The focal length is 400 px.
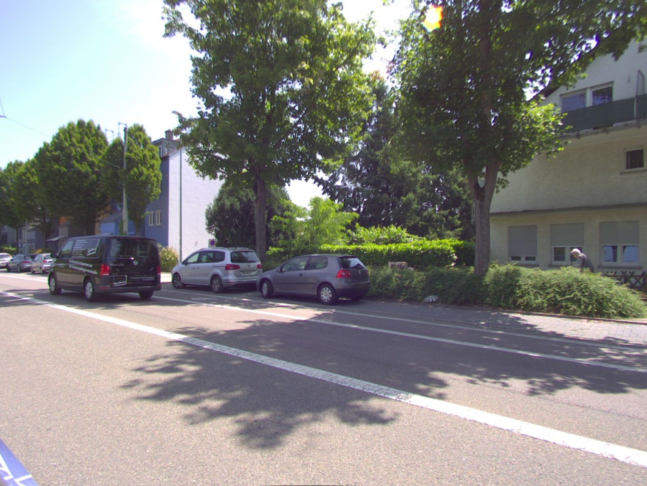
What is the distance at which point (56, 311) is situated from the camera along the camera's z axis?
9.31 m

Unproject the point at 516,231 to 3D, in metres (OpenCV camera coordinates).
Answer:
(8.89, -0.50, 18.87)

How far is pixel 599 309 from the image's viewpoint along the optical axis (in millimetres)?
9572

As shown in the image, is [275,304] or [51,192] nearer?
[275,304]

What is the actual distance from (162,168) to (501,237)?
109 ft

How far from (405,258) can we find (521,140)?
7.59 meters

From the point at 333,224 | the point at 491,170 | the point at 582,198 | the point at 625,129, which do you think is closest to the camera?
the point at 491,170

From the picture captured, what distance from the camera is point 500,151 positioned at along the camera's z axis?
11.2 meters

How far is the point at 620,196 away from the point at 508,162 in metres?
7.56

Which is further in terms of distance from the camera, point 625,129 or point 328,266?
point 625,129

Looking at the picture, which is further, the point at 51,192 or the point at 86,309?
the point at 51,192

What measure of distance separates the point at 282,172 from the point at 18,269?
28.0 metres

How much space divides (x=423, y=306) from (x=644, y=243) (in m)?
10.1

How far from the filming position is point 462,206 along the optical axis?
134 feet

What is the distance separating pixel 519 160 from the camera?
36.6 ft

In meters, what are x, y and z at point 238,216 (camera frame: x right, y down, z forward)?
(-5.47, -1.64, 25.74)

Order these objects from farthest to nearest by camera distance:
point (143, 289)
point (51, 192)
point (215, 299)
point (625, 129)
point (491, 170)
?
point (51, 192)
point (625, 129)
point (215, 299)
point (491, 170)
point (143, 289)

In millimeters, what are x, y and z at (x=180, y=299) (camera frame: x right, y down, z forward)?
(-4614, 1764, 12839)

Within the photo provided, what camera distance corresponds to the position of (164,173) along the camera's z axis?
33.4m

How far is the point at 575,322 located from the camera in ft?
29.9

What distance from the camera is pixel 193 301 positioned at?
39.9 ft

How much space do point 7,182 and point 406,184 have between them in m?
48.9

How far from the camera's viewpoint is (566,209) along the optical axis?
1628 centimetres
